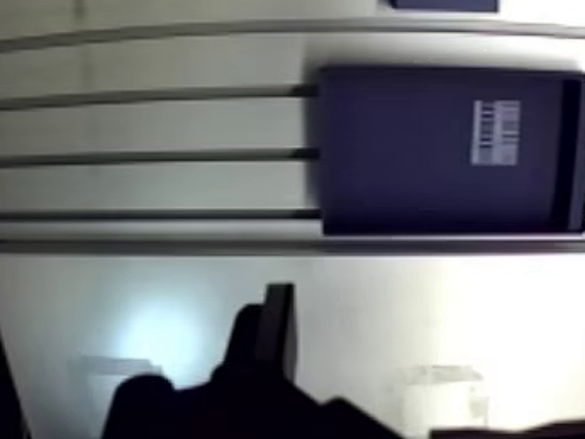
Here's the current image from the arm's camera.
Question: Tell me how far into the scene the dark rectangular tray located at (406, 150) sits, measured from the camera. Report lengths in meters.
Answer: About 0.492 m from the camera.

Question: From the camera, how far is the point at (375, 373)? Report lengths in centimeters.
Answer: Roughly 56.1 cm.

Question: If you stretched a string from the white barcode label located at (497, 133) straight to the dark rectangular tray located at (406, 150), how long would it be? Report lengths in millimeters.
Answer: It comes to 72 mm.

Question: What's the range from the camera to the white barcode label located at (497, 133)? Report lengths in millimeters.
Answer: Estimated at 479 mm.

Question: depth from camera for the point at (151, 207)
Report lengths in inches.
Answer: I'd say 20.9 in.

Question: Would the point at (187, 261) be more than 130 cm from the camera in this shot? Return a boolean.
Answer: False

